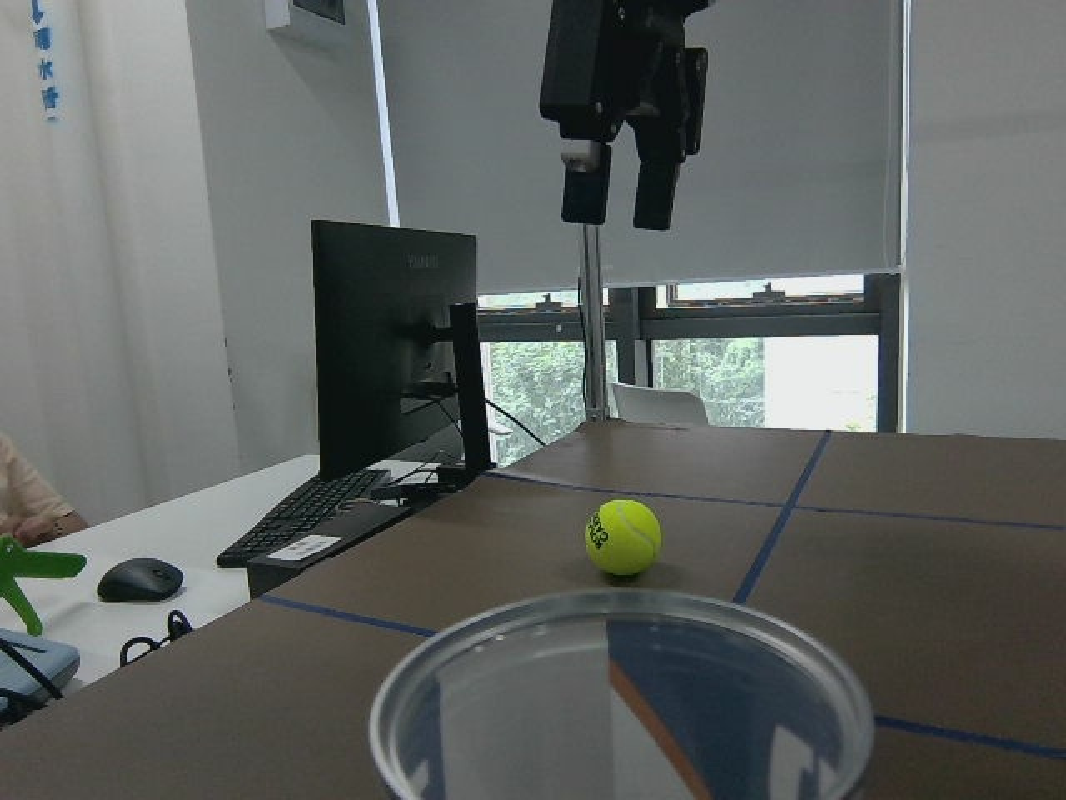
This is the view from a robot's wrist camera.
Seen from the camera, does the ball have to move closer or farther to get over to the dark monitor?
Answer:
farther
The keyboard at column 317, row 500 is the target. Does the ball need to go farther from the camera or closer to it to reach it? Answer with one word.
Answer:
farther
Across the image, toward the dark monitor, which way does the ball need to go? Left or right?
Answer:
left
